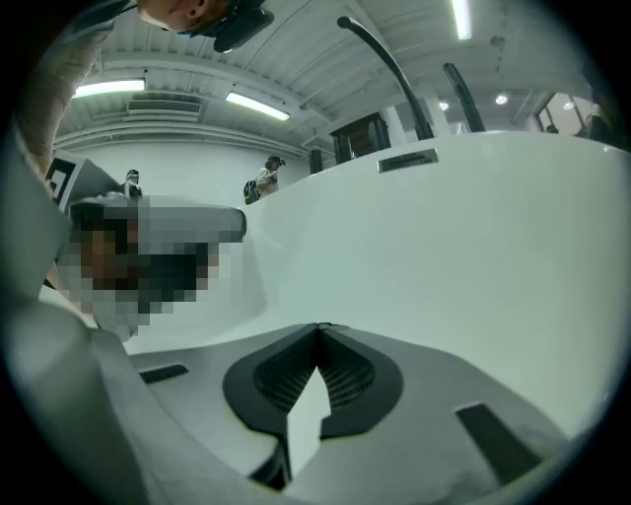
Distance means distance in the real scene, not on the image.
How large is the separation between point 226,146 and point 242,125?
59.1 centimetres

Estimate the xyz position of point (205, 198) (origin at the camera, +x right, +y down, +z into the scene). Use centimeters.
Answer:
(-221.8, -107.8, 251.7)

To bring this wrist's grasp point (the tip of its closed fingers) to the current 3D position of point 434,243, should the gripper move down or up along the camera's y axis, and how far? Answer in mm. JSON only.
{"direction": "up", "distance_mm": 69}

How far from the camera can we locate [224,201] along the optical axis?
2809 mm

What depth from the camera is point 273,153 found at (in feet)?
11.655

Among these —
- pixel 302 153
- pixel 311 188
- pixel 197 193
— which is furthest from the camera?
pixel 302 153

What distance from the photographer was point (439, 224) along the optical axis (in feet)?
0.682

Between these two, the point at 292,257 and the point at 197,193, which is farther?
the point at 197,193

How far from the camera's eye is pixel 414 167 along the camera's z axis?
0.217 meters

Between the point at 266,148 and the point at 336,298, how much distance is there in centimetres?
419.8

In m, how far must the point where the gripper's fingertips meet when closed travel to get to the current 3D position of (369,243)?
0.244

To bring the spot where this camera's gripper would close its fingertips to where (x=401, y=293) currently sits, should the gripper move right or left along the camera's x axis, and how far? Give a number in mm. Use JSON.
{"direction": "right", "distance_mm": 180}

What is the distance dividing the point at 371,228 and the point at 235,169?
146.21 inches

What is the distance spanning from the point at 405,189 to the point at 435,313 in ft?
0.783

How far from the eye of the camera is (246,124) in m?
2.550

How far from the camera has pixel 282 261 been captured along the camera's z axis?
1.674 feet

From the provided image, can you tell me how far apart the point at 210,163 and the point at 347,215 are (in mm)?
3608

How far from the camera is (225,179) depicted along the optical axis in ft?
9.061

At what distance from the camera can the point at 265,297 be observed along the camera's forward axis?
1.992ft

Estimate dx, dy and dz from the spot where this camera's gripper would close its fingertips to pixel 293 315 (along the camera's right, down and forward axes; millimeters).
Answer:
(-72, 172, 399)

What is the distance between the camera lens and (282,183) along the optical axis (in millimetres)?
3852

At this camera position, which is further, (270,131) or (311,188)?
(270,131)

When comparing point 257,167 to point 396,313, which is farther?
point 257,167

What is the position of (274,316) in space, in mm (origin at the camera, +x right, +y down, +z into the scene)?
(-170, 267, 581)

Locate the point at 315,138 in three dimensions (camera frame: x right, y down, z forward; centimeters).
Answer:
(1.5, -300.2, 338.1)

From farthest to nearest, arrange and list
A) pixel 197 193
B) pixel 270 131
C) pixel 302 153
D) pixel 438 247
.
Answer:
pixel 302 153 > pixel 270 131 > pixel 197 193 > pixel 438 247

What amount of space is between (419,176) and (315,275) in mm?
343
